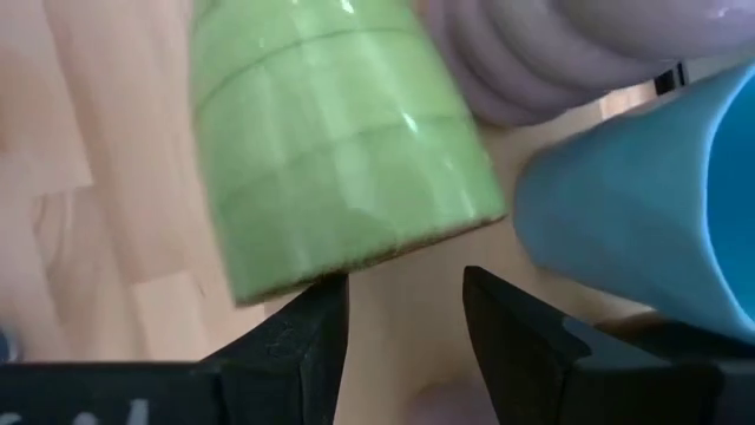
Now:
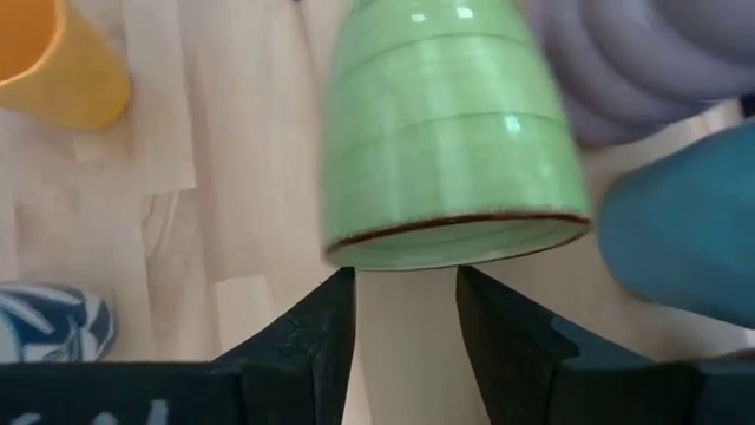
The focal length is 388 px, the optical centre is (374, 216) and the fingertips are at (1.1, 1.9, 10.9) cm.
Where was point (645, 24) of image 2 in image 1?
[548, 21]
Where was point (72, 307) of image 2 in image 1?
out of view
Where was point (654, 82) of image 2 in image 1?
[558, 73]
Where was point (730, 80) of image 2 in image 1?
[632, 72]
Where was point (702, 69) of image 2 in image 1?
[604, 62]
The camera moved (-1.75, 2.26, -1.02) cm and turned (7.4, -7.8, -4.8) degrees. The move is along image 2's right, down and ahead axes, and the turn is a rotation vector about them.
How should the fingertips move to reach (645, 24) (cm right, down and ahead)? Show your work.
In image 1: (548, 21)
Lens distortion: small
Corrected for the turn = (548, 21) rotated by (-7.4, 7.8, 4.8) degrees = (619, 86)
Parallax in y = 86 - 24 = 62 px
Pixels from centre = 86 - 216 = -130 px
Depth = (focal length × move down - pixels from centre × move ahead) / parallax = (388 × 2.26 - (-130) × (-1.02)) / 62 = (876.88 - 132.6) / 62 = 744.28 / 62 = 12.0 cm
Right of the camera = (x - centre x) × depth / focal length = (645 - 374) × 12.0 / 388 = 8.4 cm
Down from the camera = (y - centre y) × depth / focal length = (24 - 216) × 12.0 / 388 = -5.9 cm
From the fingertips = (right, down, depth) - fingertips = (8.4, -5.9, 12.0) - (1.1, 1.9, 10.9) = (7.3, -7.8, 1.1) cm
Between the fingers? no
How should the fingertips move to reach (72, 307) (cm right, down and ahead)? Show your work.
In image 1: out of view, so can't triangulate
Depth ≈ 24.7 cm
Right of the camera ≈ -19.5 cm
Down from the camera ≈ 5.9 cm
From the fingertips = (right, down, depth) - fingertips = (-19.5, 5.9, 24.7) - (1.1, 1.9, 10.9) = (-20.6, 4.0, 13.8) cm
Between the fingers? no
